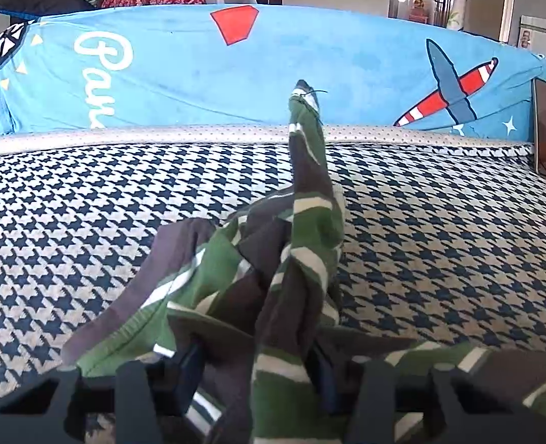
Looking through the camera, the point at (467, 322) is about 22.5 centimeters away.
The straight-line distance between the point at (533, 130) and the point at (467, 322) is 44.4 centimeters.
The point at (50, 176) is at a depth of 36.0 centimeters.
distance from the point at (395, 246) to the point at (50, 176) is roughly 35.3 centimeters
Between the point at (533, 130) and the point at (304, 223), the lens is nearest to the point at (304, 223).
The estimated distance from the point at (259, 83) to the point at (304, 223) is 36.1 centimeters.
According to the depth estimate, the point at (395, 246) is 28.9 centimeters from the camera.
